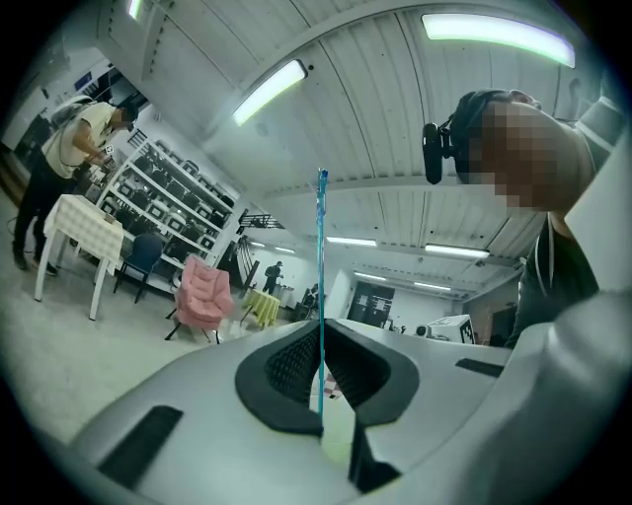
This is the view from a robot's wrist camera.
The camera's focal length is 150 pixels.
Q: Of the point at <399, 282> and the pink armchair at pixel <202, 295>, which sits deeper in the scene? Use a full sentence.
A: Of the point at <399, 282> and the pink armchair at pixel <202, 295>, the more remote from the camera is the point at <399, 282>.
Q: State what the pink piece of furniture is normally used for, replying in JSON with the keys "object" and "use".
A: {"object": "pink armchair", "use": "sitting"}
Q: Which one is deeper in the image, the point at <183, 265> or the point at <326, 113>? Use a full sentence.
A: From the camera's viewpoint, the farther of the point at <326, 113> and the point at <183, 265> is the point at <183, 265>.
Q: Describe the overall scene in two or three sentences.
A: A fisheye view shows a large indoor room with a corrugated ceiling and long bright lights, with a gripper's pale body and dark textured jaws in the foreground and a thin blue item upright between them. A person with a blurred face and a device strapped to the head leans in on the right, while another person stands by a cloth-covered table on the left. Shelves full of items, a pink armchair and a dark chair fill the space behind.
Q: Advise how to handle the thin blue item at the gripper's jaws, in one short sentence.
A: Grip it gently and keep it steady so that it doesn't bend or slip.
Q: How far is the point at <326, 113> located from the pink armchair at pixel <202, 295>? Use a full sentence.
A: The 3D distance between the point at <326, 113> and the pink armchair at pixel <202, 295> comes to 2.65 m.
